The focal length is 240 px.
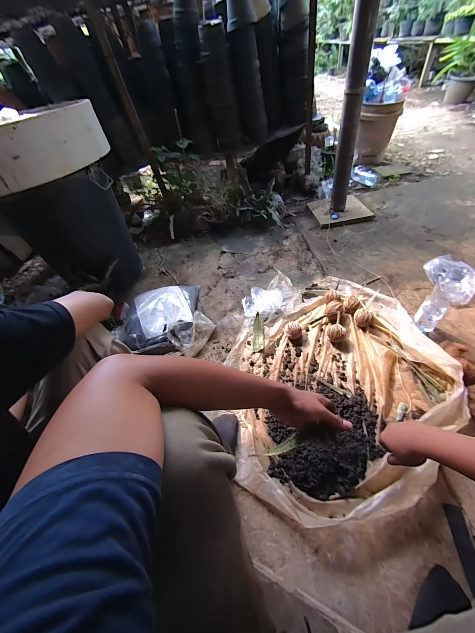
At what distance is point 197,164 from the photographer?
147.0 cm

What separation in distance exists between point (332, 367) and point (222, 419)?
39.8cm

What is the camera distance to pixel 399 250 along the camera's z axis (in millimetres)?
1169

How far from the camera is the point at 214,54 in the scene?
1.240 meters

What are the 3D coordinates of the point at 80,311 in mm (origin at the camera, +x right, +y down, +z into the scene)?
(-281, -10, 432)

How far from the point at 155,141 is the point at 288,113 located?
0.891m

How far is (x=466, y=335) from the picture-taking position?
0.815m

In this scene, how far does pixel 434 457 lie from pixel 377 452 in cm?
26.7

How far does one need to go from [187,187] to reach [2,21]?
1.246 metres

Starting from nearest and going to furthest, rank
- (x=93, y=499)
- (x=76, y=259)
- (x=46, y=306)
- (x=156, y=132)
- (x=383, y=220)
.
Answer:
(x=93, y=499) → (x=46, y=306) → (x=76, y=259) → (x=383, y=220) → (x=156, y=132)

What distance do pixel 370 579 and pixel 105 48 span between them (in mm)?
2179

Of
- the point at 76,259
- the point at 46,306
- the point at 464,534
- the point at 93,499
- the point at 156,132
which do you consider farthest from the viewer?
the point at 156,132

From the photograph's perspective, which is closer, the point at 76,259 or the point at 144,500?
the point at 144,500

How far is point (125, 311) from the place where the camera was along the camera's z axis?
43.28 inches

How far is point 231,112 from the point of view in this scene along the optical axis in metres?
1.419

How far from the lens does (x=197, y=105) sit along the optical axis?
56.11 inches

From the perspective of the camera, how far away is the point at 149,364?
29.0 cm

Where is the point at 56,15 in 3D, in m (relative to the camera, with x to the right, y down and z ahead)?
(-0.886, -1.474, 1.179)

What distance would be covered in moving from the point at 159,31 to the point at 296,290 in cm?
156.8

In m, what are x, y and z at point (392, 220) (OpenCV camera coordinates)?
(0.864, -0.531, 1.337)

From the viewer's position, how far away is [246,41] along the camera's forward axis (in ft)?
3.936

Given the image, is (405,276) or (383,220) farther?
(383,220)

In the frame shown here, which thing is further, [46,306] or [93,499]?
[46,306]
